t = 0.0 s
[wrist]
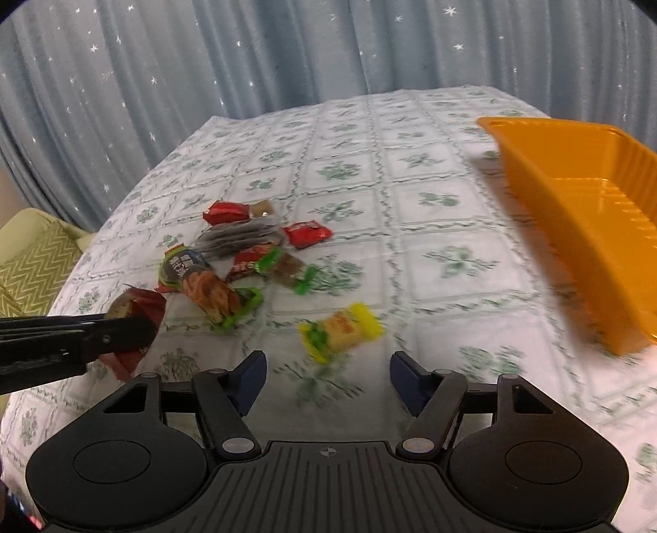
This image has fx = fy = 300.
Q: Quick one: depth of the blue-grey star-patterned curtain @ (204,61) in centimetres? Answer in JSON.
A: {"answer_cm": 62}
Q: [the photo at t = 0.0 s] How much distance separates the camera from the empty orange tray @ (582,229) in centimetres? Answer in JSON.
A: {"answer_cm": 12}
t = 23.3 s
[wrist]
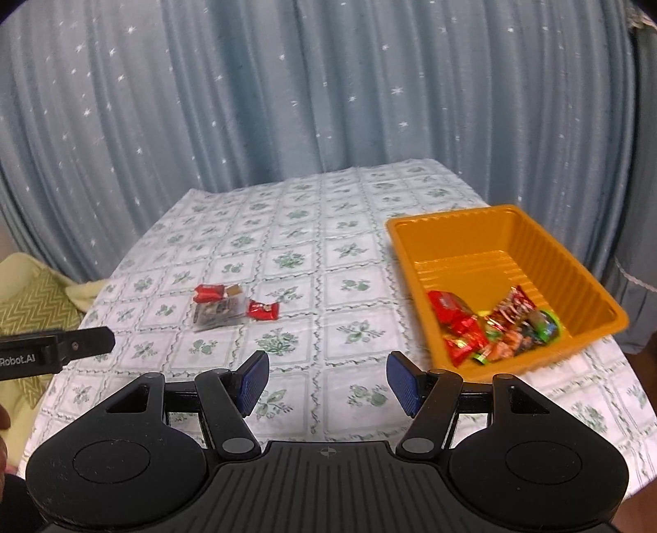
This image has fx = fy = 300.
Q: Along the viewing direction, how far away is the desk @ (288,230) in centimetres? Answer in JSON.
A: {"answer_cm": 58}
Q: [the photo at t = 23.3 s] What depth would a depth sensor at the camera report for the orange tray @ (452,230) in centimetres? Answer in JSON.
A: {"answer_cm": 41}
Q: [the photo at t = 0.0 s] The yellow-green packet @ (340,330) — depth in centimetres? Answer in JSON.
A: {"answer_cm": 18}
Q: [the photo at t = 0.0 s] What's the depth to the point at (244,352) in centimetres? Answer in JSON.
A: {"answer_cm": 20}
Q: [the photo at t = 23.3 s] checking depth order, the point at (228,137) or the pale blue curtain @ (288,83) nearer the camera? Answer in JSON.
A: {"answer": "pale blue curtain @ (288,83)"}
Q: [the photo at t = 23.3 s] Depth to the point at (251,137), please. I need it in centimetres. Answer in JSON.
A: {"answer_cm": 86}
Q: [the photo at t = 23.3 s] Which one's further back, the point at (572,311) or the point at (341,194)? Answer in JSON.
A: {"answer": "point at (341,194)"}
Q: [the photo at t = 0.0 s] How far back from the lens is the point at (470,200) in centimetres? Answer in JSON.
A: {"answer_cm": 26}
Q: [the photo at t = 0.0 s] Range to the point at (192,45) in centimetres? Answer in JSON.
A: {"answer_cm": 58}
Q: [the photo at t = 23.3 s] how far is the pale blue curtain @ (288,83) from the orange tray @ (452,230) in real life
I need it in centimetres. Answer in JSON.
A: {"answer_cm": 61}
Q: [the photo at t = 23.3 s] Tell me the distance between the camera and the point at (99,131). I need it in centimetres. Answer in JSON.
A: {"answer_cm": 73}
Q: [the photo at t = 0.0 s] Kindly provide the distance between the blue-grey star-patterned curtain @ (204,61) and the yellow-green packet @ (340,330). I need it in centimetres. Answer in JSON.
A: {"answer_cm": 83}
